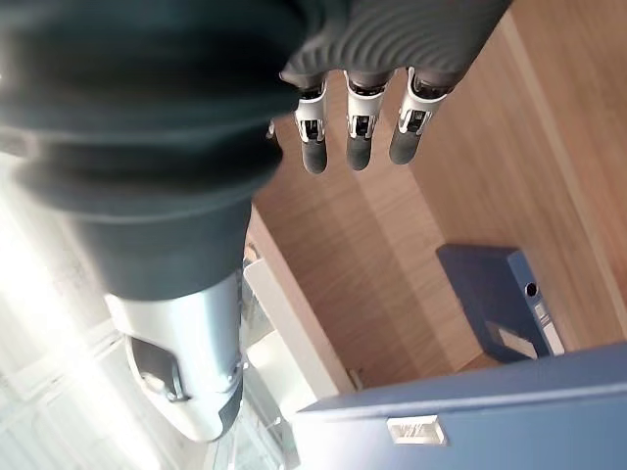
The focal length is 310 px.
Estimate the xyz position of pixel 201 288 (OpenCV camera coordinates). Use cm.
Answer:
(-2.5, 1.0, 7.8)

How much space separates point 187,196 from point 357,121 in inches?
4.96

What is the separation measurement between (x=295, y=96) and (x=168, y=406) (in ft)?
0.340

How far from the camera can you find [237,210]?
0.071 meters

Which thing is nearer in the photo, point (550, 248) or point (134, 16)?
point (134, 16)

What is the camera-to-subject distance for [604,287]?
26.1cm

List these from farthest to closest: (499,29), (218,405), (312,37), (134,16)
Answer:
(499,29)
(218,405)
(312,37)
(134,16)

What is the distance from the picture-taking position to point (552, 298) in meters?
0.314

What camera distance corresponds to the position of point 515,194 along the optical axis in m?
0.292

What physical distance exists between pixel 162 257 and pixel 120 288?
1.6 cm

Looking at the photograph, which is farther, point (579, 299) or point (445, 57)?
point (579, 299)

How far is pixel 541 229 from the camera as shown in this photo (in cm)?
28.6

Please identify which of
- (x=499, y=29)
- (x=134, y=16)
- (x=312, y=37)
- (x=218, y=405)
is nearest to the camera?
(x=134, y=16)

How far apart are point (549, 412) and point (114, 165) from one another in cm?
17.3

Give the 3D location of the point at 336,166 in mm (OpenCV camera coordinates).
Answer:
(48, -106, 396)

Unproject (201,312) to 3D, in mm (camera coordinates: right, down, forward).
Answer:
(-26, 17, 82)

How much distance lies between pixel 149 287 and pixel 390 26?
0.080 meters

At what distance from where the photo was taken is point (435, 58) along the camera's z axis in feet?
0.259

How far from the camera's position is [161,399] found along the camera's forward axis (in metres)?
0.101

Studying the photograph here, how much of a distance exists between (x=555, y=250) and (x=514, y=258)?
0.129 ft

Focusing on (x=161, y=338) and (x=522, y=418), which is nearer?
(x=161, y=338)

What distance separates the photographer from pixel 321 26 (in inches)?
2.56

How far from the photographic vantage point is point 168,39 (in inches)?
1.79
